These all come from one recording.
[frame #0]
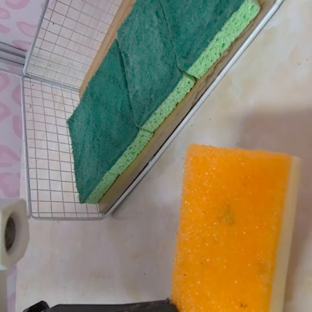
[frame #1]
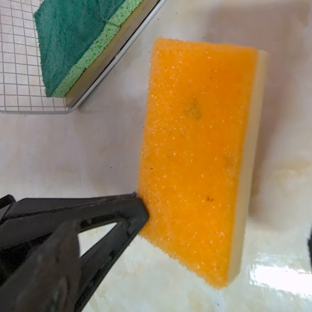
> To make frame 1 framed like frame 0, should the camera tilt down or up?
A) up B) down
A) up
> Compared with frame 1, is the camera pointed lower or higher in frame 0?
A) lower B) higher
B) higher
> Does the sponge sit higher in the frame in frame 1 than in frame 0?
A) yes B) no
A) yes
